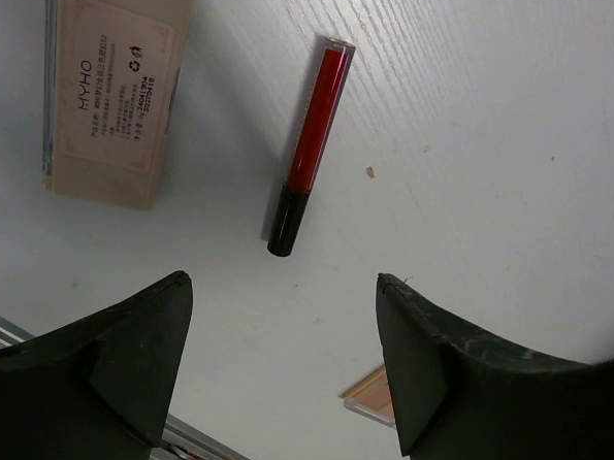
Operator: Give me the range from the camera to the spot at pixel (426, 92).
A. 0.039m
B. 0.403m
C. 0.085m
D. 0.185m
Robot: D
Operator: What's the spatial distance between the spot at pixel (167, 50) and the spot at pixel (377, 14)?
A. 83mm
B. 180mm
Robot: A
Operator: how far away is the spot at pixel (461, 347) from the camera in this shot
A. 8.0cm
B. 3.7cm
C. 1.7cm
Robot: A
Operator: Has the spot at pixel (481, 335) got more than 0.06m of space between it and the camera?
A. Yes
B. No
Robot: A
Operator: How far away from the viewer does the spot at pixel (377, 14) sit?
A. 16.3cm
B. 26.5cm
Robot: A
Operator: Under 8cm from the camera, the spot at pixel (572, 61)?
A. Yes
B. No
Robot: B
